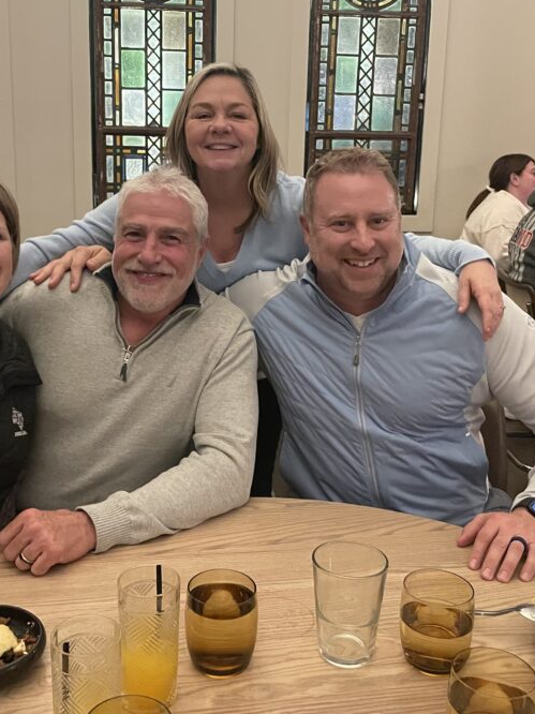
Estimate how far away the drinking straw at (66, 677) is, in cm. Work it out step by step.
Edge pixels: (66, 640), (66, 713)
Real size ≈ 7.9 cm
Size in pixels = 713 - 640 = 73 px
Focal length ≈ 760 px
Distance = focal length × real size / size in pixels = 760 × 7.9 / 73 = 82.2 cm
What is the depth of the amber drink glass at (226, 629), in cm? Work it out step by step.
Edge pixels: (221, 568), (221, 677)
Real size ≈ 13.6 cm
Size in pixels = 677 - 568 = 109 px
Distance = focal length × real size / size in pixels = 760 × 13.6 / 109 = 94.8 cm
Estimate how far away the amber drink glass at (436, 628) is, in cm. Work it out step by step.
Edge pixels: (436, 568), (436, 675)
Real size ≈ 13.8 cm
Size in pixels = 675 - 568 = 107 px
Distance = focal length × real size / size in pixels = 760 × 13.8 / 107 = 98.0 cm
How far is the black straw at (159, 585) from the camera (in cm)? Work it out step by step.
Edge pixels: (158, 564), (159, 612)
Real size ≈ 6.1 cm
Size in pixels = √((159 - 158)² + (612 - 564)²) = 48 px
Distance = focal length × real size / size in pixels = 760 × 6.1 / 48 = 96.6 cm
